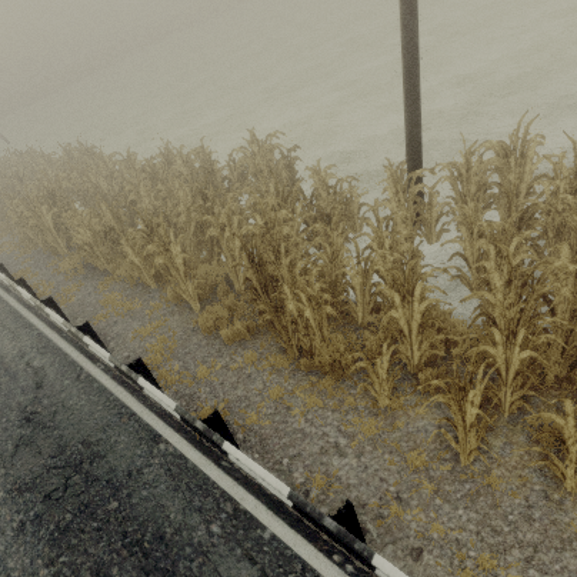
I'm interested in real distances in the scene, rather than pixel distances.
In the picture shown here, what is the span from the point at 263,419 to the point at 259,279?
7.53 feet

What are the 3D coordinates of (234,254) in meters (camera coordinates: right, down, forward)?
(-1.05, -0.58, 8.67)

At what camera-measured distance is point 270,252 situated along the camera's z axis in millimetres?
7613

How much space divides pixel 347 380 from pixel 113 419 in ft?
12.4

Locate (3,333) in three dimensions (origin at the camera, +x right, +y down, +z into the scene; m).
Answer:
(-6.96, 1.09, 10.30)

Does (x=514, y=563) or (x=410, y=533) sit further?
(x=410, y=533)

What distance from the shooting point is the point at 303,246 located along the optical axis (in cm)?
890

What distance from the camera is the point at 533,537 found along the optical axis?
4420 millimetres

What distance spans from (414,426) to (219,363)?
3.28m

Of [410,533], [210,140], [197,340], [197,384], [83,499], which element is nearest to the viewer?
[410,533]

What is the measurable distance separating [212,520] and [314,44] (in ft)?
99.2

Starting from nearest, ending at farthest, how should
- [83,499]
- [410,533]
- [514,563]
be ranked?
[514,563], [410,533], [83,499]

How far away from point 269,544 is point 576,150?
631 cm

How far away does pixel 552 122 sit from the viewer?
12266 millimetres

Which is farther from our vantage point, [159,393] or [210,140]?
[210,140]

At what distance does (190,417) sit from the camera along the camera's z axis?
5.41 meters

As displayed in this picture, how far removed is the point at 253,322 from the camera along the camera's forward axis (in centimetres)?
784

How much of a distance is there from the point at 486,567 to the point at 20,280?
439 inches

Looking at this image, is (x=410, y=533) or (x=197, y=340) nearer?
(x=410, y=533)

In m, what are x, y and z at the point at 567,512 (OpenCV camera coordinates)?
(2.68, 2.19, 4.55)

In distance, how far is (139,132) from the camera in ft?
88.1
